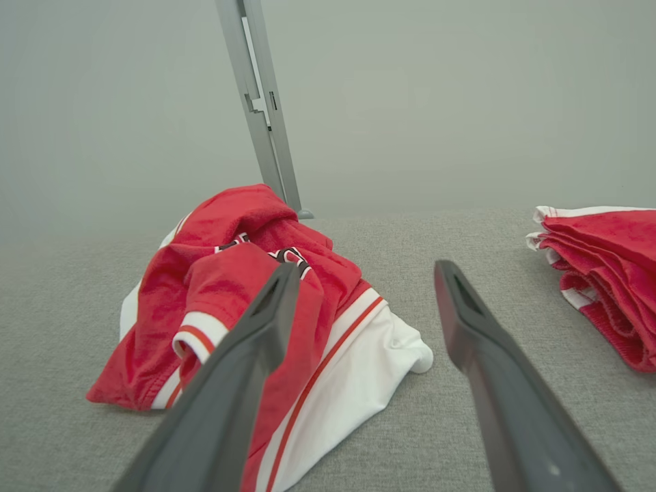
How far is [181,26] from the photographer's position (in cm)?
64.1

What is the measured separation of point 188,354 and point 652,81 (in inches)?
34.83

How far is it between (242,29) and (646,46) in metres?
0.75

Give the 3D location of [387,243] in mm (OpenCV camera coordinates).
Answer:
(66, -2, 369)

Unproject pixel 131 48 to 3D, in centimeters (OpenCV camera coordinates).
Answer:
(-38.3, -38.7, 67.2)

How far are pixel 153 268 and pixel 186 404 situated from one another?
18.2 cm

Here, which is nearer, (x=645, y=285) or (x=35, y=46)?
(x=645, y=285)

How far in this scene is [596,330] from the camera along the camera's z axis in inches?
8.98

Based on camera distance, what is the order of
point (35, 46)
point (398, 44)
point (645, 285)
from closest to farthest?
point (645, 285)
point (398, 44)
point (35, 46)

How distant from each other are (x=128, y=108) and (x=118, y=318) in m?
0.59

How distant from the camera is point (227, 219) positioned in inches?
9.14

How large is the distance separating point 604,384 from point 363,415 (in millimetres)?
152

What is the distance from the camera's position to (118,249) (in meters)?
0.46

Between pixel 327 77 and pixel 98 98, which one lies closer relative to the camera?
pixel 327 77

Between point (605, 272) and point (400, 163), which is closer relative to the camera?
point (605, 272)

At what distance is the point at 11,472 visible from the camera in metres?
0.21

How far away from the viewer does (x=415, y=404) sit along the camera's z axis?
0.666ft

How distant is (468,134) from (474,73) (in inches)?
4.55

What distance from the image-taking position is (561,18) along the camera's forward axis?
550 millimetres

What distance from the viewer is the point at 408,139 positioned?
69.2cm

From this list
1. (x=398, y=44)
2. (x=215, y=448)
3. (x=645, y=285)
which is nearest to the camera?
(x=215, y=448)

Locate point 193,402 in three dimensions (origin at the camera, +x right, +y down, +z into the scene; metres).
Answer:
(-0.025, 0.029, 0.064)

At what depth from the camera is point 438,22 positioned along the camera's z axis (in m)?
0.58
